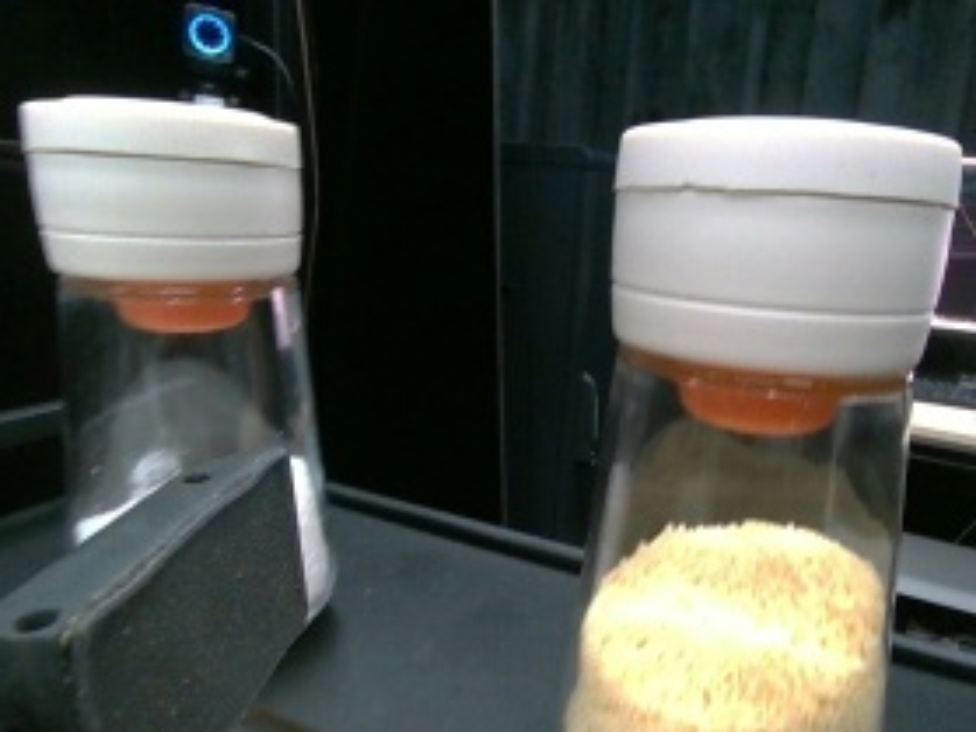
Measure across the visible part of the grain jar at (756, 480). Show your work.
True span ≈ 5.0 cm
Endpoints: (604, 465), (899, 496)
Span in the image = √((899 - 604)² + (496 - 465)²) = 297 px
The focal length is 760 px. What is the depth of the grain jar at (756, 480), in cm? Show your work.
Depth = focal length × true span / span in the image = 760 × 5.0 / 297 = 12.8 cm
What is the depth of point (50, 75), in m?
0.938
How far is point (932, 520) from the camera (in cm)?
154.5
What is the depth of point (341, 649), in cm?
19.6
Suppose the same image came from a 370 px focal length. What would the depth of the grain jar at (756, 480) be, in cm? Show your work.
Depth = focal length × true span / span in the image = 370 × 5.0 / 297 = 6.2 cm
